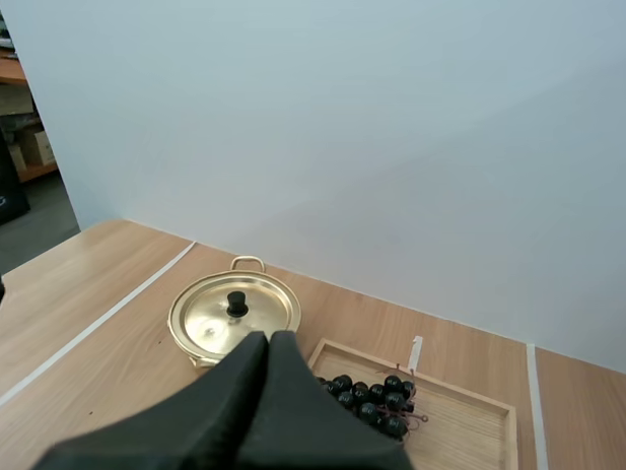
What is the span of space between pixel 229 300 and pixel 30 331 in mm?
310

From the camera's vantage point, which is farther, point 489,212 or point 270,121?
point 270,121

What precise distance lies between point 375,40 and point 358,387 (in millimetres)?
416

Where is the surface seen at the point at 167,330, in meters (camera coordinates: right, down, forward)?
(-0.214, 0.141, 0.580)

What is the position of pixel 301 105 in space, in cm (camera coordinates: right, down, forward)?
(-1.5, -18.2, 55.6)

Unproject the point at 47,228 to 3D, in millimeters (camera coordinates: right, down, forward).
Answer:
(-1391, -31, 2059)

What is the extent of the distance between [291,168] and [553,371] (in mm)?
487

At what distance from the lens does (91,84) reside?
2.236 ft

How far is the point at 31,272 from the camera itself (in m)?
0.668

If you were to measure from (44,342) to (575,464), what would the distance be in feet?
2.277

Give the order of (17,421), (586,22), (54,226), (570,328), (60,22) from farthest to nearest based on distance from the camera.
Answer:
1. (54,226)
2. (60,22)
3. (570,328)
4. (17,421)
5. (586,22)

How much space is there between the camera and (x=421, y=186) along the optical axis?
548mm

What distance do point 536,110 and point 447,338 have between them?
342mm

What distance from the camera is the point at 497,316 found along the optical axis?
60.0 cm

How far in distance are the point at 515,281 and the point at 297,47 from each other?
1.456ft

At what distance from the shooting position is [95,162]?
0.779 metres

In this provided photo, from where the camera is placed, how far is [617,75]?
408 mm

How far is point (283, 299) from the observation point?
1.808 ft

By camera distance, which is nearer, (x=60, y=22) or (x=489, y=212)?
(x=489, y=212)

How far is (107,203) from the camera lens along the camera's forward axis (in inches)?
32.59

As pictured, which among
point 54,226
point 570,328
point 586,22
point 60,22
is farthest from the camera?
point 54,226

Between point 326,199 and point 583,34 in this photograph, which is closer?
point 583,34

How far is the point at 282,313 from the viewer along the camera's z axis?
530mm
